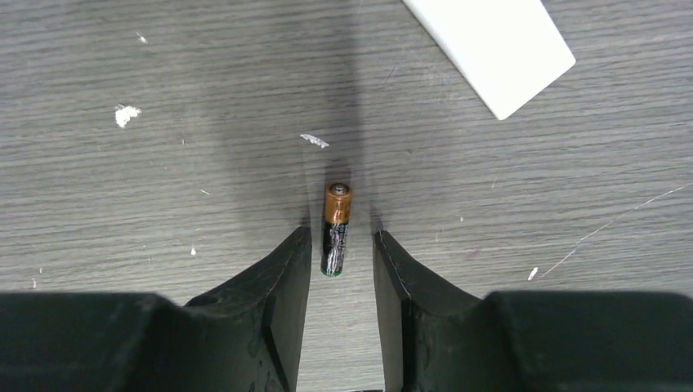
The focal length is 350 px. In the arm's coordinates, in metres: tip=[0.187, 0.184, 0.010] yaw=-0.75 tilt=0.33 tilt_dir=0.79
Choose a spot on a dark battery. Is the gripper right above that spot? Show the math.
Dark battery: at (337, 191)
Spot straight below the gripper: (341, 236)
Gap right in the image ≈ -0.002 m
Gap up in the image ≈ 0.024 m
Image right, in the arm's axes = (cos(yaw), sin(yaw)) = (cos(-0.75), sin(-0.75)) = (0.732, -0.682)
Image up, in the arm's axes = (-sin(yaw), cos(yaw)) = (0.682, 0.732)
Move = gap right · image right + gap up · image up = -0.002 · (0.732, -0.682) + 0.024 · (0.682, 0.732) = (0.015, 0.019) m
Target = tip + move = (0.187, 0.184) + (0.015, 0.019) = (0.202, 0.203) m
Distance to move = √(0.015² + 0.019²) = 0.024 m
Lined up (within 0.02 m)? 0.024 ≥ 0.02, so no
